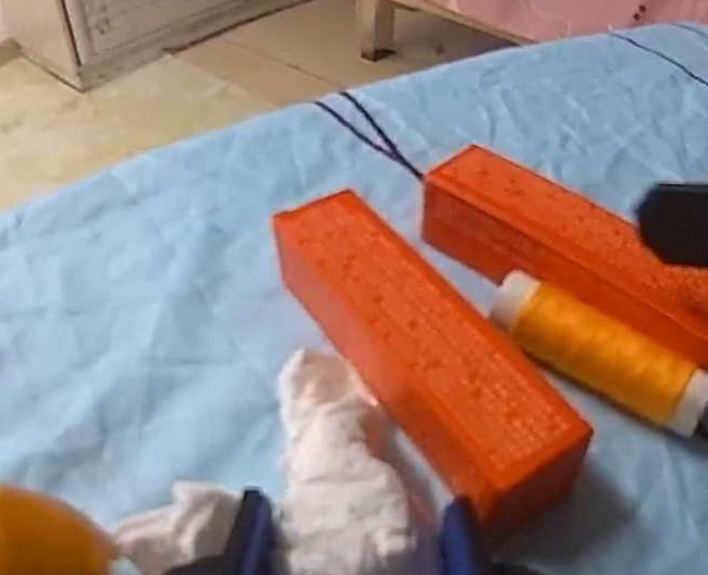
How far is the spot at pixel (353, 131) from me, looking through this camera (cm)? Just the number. 23.6
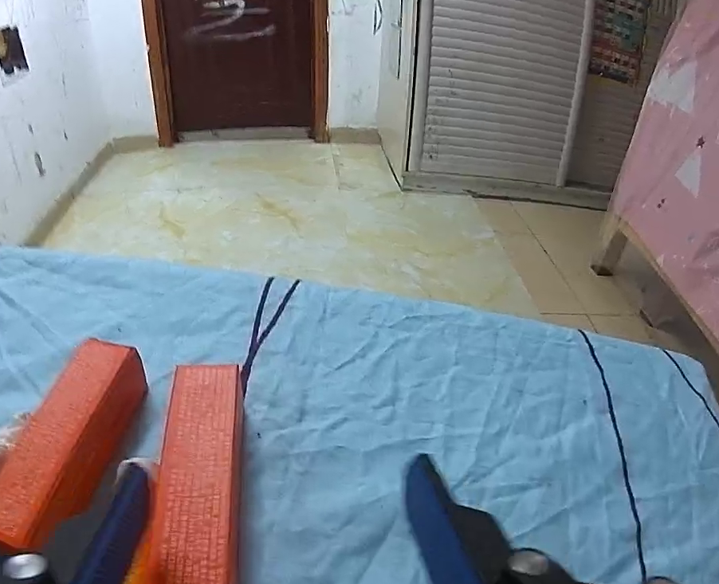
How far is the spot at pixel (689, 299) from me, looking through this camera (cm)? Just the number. 121.8
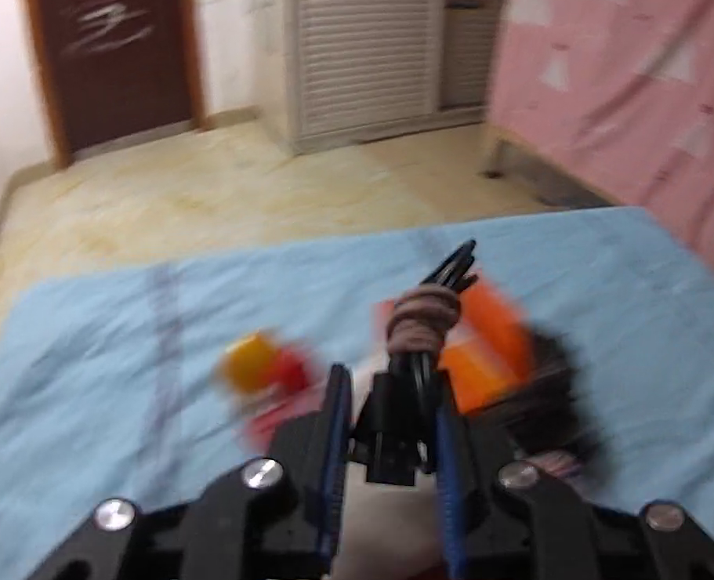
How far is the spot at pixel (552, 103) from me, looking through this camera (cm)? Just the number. 155.8
